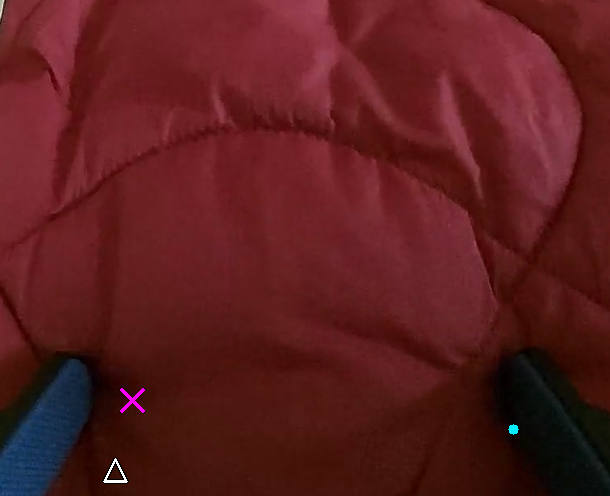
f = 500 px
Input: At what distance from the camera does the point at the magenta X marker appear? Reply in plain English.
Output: The point at the magenta X marker appears at a camera distance of 11.5 cm.
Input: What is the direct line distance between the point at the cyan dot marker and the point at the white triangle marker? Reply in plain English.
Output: Measured in 3D, the distance from the point at the cyan dot marker to the point at the white triangle marker is 9.3 cm.
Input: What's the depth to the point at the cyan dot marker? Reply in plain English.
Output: Judging by eye, the point at the cyan dot marker is 10.4 cm from the camera.
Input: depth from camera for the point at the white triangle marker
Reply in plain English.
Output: The distance from the camera to the point at the white triangle marker is 10.8 cm.
